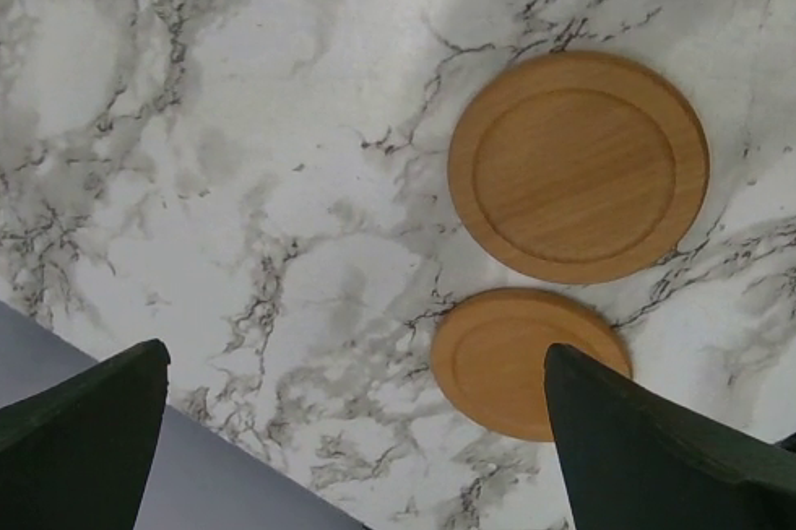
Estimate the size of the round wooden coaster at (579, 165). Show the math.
Physical span ≈ 8.8 cm
Edge pixels: (449, 167), (707, 167)
Apparent span = 707 - 449 = 258 px
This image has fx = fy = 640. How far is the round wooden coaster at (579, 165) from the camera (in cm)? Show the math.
Distance = focal length · physical span / apparent span = 640 · 8.8 / 258 = 21.8 cm
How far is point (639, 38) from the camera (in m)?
0.20
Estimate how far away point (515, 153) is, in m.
0.23
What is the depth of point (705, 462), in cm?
7.9
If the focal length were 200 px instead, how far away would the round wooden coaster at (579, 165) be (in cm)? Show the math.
Distance = focal length · physical span / apparent span = 200 · 8.8 / 258 = 6.8 cm
